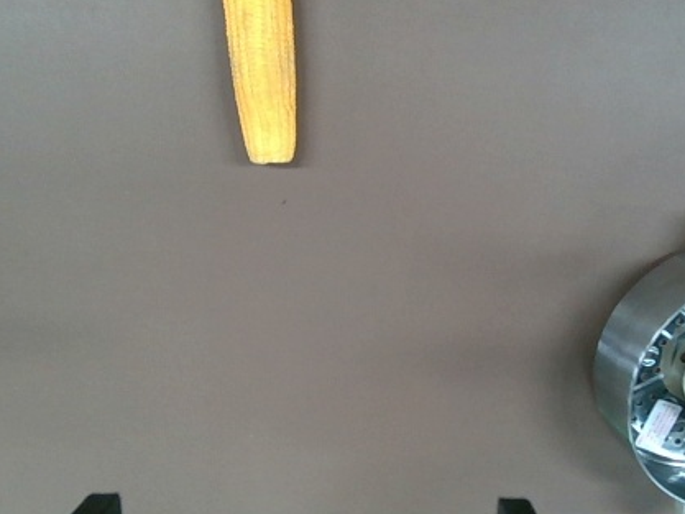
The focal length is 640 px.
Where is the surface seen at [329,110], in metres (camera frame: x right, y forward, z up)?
(-0.011, 0.540, 0.123)

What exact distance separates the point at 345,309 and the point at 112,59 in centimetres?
28.9

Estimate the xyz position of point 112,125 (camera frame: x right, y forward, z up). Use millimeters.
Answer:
(-192, 539, 109)

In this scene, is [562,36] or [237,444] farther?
[237,444]

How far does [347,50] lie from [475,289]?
239 millimetres

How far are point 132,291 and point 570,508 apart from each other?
494 millimetres

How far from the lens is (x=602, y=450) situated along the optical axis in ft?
2.075

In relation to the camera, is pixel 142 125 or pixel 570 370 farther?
pixel 570 370

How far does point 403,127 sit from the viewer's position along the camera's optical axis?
21.46 inches

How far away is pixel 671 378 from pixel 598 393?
0.079 m

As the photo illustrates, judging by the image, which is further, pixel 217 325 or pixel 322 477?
pixel 322 477

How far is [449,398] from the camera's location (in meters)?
0.613

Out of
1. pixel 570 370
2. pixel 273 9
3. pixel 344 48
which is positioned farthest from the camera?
pixel 570 370

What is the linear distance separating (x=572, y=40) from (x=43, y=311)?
0.519 meters

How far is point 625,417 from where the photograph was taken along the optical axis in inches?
21.49

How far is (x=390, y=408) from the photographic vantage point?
0.614m

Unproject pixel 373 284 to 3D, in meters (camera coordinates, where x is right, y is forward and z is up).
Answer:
(0.029, 0.581, -0.026)

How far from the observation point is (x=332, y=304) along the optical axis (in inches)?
23.01

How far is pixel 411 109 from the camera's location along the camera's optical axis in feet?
1.775

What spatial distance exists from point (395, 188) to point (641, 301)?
242 millimetres

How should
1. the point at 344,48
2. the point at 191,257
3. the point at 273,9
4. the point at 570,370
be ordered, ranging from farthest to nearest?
the point at 570,370
the point at 191,257
the point at 344,48
the point at 273,9

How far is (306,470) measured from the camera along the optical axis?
63.0 cm

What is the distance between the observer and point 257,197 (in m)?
0.558
